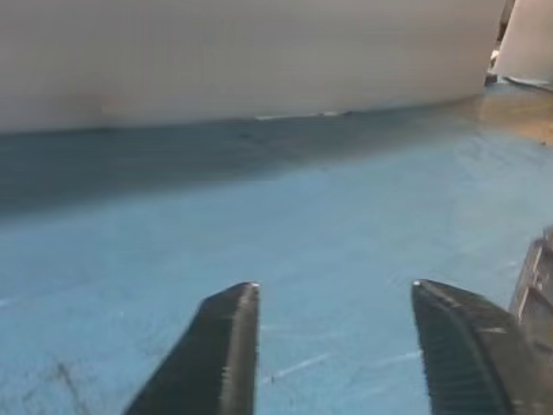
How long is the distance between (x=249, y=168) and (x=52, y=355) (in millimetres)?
299

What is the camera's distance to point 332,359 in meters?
0.260

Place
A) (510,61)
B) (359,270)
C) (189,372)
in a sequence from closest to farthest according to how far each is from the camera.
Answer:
1. (189,372)
2. (359,270)
3. (510,61)

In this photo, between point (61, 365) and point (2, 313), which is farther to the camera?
point (2, 313)

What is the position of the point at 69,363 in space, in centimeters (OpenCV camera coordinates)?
(-9.6, 7.4, 24.3)

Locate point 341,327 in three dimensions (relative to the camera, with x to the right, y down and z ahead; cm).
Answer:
(3.6, 6.6, 28.5)

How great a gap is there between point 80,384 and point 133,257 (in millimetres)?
118

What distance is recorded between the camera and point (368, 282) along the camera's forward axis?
332mm

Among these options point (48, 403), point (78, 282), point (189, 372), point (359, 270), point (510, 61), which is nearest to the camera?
point (189, 372)

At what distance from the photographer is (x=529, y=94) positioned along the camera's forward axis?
3.290 ft

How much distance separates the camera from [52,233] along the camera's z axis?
1.190 feet

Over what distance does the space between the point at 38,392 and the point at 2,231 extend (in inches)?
6.68

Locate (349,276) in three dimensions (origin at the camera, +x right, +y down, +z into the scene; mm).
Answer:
(47, 45, 338)

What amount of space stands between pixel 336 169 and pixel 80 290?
0.979ft

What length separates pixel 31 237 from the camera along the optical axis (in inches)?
13.95

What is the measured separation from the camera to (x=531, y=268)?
157mm

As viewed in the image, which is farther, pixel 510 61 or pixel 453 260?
pixel 510 61

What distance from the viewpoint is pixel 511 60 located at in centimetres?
104.4

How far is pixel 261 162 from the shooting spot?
1.752 ft

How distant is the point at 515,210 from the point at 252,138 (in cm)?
28.6

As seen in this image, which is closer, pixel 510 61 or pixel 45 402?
pixel 45 402

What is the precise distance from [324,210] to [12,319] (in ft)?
0.806

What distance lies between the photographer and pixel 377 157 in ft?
1.899
